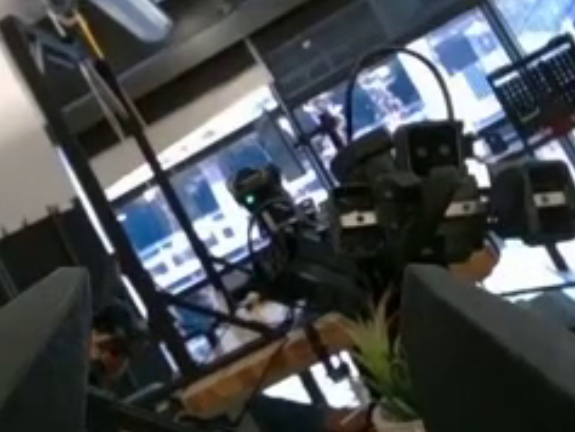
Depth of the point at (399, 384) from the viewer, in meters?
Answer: Approximately 0.55 metres
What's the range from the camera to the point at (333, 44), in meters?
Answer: Approximately 4.23 metres
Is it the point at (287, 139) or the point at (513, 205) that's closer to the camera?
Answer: The point at (513, 205)
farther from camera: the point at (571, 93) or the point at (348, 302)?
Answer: The point at (571, 93)
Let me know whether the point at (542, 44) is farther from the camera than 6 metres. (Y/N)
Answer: N
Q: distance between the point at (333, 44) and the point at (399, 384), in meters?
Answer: Approximately 3.82 metres
